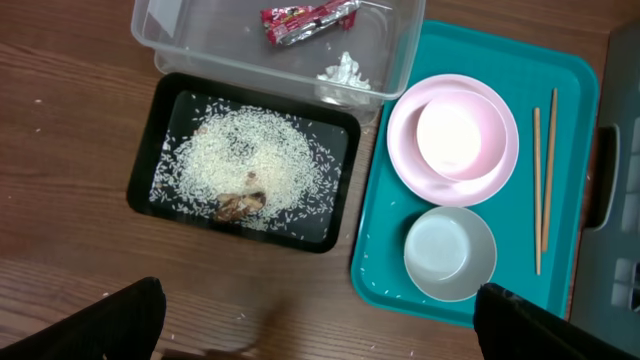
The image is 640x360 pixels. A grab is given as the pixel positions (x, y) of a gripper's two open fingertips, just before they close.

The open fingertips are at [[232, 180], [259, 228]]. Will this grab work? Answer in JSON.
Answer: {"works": true}

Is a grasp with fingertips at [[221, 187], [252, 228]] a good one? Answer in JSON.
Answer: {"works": true}

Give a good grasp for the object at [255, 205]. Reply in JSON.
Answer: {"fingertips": [[233, 190], [249, 223]]}

